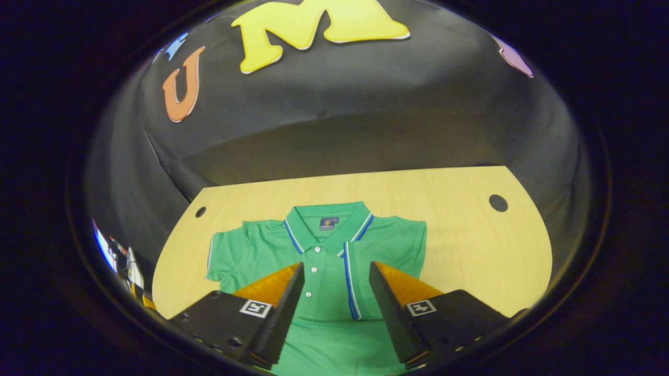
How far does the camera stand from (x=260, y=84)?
0.794 feet

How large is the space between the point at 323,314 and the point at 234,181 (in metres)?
0.512

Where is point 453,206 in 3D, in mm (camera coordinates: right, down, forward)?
(240, 30, 279)

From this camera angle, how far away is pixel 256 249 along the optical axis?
28.4cm

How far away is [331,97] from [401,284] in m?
0.314

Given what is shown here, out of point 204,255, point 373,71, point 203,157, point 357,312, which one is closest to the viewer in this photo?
point 357,312

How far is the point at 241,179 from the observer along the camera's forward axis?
18.83 inches

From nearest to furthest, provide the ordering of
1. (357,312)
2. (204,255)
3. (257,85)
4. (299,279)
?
(299,279) → (357,312) → (257,85) → (204,255)

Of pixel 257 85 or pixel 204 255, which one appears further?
pixel 204 255

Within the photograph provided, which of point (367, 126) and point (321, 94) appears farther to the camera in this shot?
point (367, 126)

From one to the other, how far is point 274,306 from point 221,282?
0.286 m

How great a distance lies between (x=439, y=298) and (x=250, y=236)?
35.1cm

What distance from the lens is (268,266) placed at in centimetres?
25.1

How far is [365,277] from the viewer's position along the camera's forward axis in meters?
0.215

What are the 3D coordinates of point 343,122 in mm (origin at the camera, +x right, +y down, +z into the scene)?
(16, -151, 296)

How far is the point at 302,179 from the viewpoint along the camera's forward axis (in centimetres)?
44.5

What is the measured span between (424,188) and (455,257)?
0.185 m

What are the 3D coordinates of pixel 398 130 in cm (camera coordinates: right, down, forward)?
(12.3, -13.9, 29.2)

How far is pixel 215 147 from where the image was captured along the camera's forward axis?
373 millimetres

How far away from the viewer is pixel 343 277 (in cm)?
22.5

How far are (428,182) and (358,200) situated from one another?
17.1cm

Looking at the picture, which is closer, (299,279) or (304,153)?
(299,279)

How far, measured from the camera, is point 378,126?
0.960 ft
